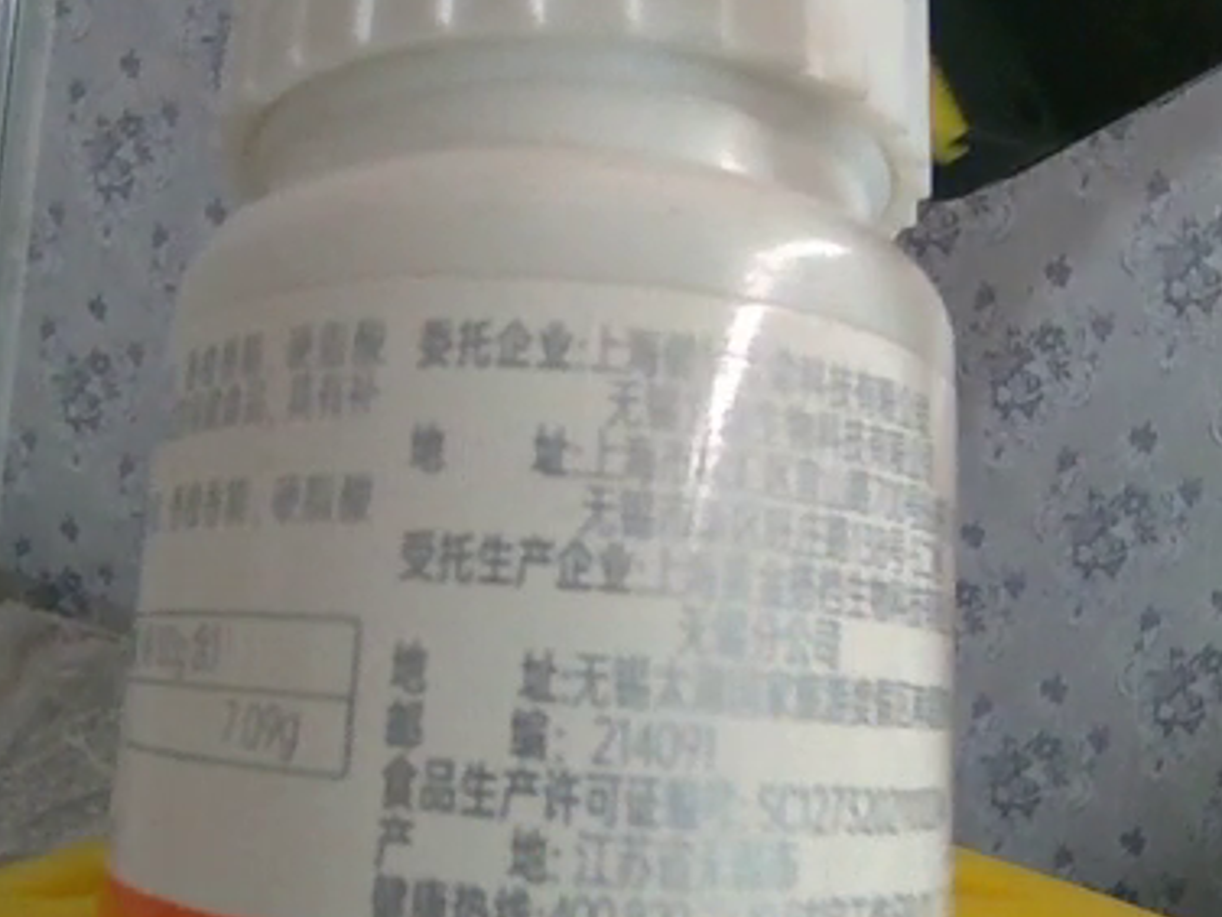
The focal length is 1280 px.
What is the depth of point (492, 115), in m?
0.067
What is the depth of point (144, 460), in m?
0.704
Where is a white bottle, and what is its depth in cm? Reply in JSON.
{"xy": [563, 544], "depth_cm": 5.9}
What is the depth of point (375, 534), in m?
0.061
